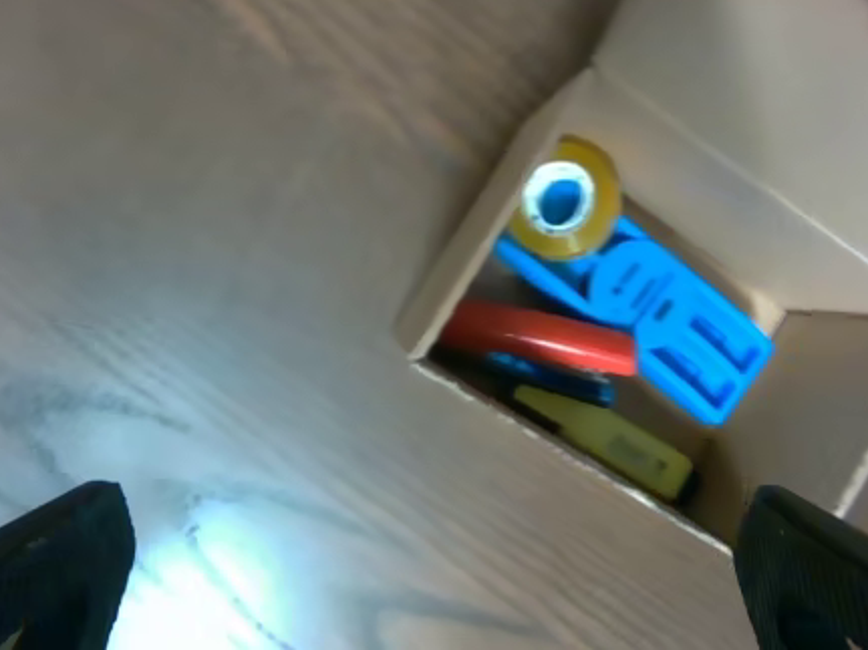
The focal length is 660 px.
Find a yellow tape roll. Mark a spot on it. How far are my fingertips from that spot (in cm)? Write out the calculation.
Where the fingertips would meet: pixel (424, 520), depth ≈ 9.5 cm
Yellow tape roll: pixel (570, 198), depth ≈ 31.1 cm
Ahead = object depth − fingertip depth = 31.1 − 9.5 = 21.6 cm
Right of the fingertips ≈ 6.8 cm
Down from the fingertips ≈ -7.7 cm
Straight-line distance = √(ahead² + right² + down²) = √(21.6² + 6.8² + (-7.7)²) = 23.9 cm
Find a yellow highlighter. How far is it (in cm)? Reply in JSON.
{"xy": [597, 429], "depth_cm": 33.9}
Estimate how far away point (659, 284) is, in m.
0.32
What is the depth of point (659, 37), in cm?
26.4
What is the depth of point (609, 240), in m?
0.32
